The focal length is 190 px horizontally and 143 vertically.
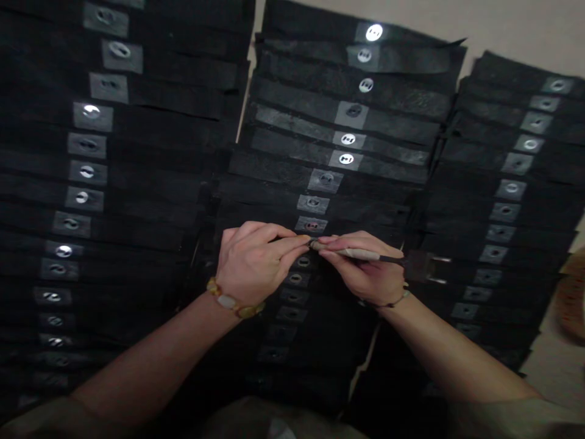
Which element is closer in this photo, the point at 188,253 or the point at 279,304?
the point at 188,253

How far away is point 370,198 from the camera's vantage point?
0.27 meters

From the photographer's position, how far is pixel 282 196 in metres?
0.25

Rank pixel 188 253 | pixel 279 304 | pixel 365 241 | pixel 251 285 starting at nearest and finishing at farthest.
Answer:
pixel 251 285, pixel 365 241, pixel 188 253, pixel 279 304

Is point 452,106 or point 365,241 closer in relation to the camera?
point 365,241

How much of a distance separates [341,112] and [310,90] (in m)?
0.05

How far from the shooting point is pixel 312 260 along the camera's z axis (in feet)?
0.87

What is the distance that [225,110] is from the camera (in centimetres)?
22.3

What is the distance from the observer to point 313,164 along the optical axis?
0.815ft

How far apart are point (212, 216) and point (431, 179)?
0.30 m

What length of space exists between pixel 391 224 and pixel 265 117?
249 millimetres

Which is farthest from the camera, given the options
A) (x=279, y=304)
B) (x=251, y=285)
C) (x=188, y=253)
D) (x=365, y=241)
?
(x=279, y=304)

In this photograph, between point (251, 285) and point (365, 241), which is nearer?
point (251, 285)

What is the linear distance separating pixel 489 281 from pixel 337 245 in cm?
29.2

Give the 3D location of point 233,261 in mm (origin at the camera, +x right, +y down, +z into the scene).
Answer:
(-61, 57, 192)

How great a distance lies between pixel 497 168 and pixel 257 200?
350 mm

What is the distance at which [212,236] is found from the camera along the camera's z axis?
235mm

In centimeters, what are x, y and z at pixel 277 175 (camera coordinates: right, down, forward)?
(-2.0, -7.3, 24.3)

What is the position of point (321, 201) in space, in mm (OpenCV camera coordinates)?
(38, -31, 257)

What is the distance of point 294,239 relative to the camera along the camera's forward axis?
22.5cm

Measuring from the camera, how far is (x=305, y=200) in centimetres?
25.3

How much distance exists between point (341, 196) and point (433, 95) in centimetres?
21.5

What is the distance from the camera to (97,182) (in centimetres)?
19.9
